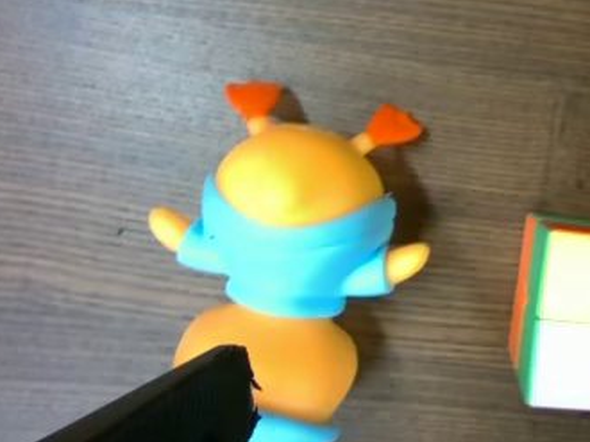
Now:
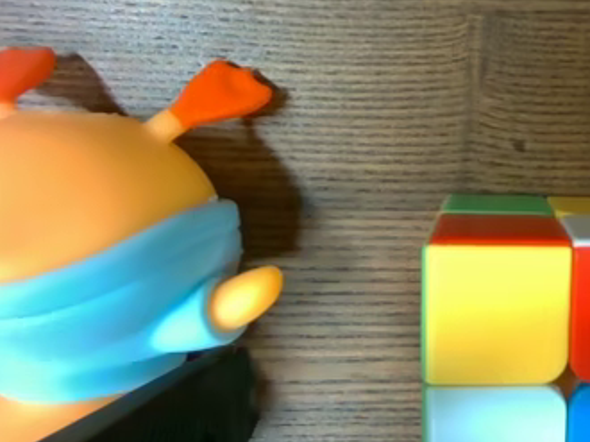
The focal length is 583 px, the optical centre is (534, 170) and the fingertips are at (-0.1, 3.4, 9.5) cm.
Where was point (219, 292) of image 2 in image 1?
[390, 256]
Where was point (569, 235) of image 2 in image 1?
out of view
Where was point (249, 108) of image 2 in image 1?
[408, 138]
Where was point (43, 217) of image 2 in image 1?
[317, 190]
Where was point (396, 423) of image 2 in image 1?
[471, 376]
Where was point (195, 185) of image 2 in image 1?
[378, 184]
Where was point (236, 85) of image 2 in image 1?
[400, 122]
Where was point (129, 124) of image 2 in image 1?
[343, 139]
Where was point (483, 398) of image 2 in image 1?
[572, 330]
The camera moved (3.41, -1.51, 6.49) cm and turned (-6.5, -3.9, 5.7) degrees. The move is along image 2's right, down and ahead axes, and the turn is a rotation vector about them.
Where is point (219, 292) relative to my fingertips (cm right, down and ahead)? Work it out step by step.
Same point in image 1: (390, 256)
Lens distortion: small
With the camera's turn undone = (390, 256) rotated by (6.5, 3.9, -5.7) degrees = (439, 200)
Shift in x = 439 - 219 = 220 px
Pixels from centre = 439 - 534 = -95 px
Depth = (focal length * move right - pixels from centre * move ahead) / shift = (583 * 3.41 - (-95) * 6.49) / 220 = (1988.03 - (-616.55)) / 220 = 2604.58 / 220 = 11.8 cm
Right of the camera = (x - centre x) * depth / focal length = (219 - 534) * 11.8 / 583 = -6.4 cm
Down from the camera = (y - centre y) * depth / focal length = (292 - 170) * 11.8 / 583 = 2.5 cm
Offset = (right, down, depth) - fingertips = (-6.4, 2.5, 11.8) - (-0.1, 3.4, 9.5) = (-6.3, -0.9, 2.3) cm
Would closing now pinch that exact spot? no
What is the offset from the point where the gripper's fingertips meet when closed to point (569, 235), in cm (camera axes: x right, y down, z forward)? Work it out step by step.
Same point in image 1: out of view, so can't triangulate
Depth: about 10.3 cm
Right of the camera = (x - centre x) * depth / focal length = (569 - 534) * 10.3 / 583 = 0.6 cm
Down from the camera = (y - centre y) * depth / focal length = (235 - 170) * 10.3 / 583 = 1.1 cm
Offset = (right, down, depth) - fingertips = (0.6, 1.1, 10.3) - (-0.1, 3.4, 9.5) = (0.7, -2.3, 0.8) cm
Would closing now pinch that exact spot? no
